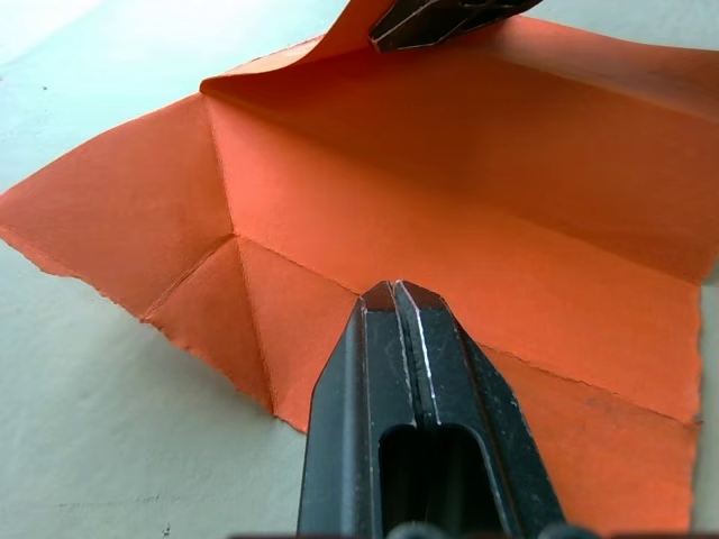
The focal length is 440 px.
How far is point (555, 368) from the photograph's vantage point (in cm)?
9.3

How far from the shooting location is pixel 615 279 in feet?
0.352

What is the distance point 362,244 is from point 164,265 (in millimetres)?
47

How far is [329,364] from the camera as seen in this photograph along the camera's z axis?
7.2 centimetres

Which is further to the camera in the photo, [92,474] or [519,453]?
[92,474]

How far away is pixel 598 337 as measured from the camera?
0.097m

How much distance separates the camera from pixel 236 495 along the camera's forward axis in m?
0.081

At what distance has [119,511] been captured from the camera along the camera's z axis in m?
0.081

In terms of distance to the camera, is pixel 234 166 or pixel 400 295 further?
pixel 234 166

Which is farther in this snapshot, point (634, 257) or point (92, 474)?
point (634, 257)

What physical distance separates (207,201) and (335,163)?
36 millimetres

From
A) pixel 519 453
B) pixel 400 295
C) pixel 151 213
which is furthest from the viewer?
pixel 151 213

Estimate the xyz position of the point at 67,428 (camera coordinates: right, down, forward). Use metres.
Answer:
(-0.060, 0.033, 0.089)

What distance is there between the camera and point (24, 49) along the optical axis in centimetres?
16.9

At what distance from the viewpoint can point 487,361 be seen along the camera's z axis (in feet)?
0.233

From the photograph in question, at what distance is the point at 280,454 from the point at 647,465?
68 millimetres

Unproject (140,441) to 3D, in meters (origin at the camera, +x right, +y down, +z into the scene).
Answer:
(-0.044, 0.035, 0.087)

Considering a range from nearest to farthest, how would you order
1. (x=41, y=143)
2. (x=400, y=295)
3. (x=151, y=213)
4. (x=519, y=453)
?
(x=519, y=453) → (x=400, y=295) → (x=151, y=213) → (x=41, y=143)

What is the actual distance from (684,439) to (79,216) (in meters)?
0.129

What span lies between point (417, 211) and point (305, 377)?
2.05 inches

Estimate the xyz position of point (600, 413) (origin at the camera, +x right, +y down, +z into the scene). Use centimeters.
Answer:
(4.8, 2.9, 8.7)

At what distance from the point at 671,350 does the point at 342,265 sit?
0.075 m

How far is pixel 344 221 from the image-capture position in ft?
0.380
